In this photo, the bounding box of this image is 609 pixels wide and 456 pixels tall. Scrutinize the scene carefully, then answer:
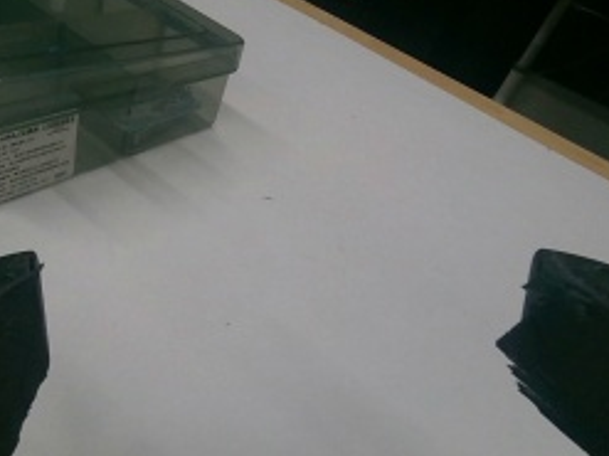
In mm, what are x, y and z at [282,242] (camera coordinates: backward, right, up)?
(-223, -10, -6)

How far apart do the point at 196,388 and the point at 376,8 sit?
1901 millimetres

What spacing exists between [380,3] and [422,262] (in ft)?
5.868

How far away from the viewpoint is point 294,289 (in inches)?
8.06

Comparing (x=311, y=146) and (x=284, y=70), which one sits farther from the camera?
(x=284, y=70)

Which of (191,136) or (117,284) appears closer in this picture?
(117,284)

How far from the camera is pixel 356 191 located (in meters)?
0.273

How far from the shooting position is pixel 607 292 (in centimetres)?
8.1

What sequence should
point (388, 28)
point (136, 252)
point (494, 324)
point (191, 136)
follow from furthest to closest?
point (388, 28)
point (191, 136)
point (494, 324)
point (136, 252)

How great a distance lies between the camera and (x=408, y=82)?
410 mm

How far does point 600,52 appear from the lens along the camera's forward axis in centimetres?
157.8

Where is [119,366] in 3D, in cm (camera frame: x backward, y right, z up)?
(-15.5, -5.6, -4.2)

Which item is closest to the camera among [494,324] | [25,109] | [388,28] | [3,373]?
[3,373]

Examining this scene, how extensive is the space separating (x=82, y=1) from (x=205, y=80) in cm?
9.7

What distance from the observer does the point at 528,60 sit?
155.3cm

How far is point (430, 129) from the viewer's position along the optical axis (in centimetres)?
35.8

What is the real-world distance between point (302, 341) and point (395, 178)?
0.448ft

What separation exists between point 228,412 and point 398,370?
66mm

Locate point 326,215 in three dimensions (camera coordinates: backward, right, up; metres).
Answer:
(-0.249, 0.009, 0.006)

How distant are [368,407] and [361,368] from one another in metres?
0.015

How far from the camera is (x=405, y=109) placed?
14.52 inches

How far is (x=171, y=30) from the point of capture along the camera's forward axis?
26.0 cm

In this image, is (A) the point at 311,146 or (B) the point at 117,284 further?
(A) the point at 311,146
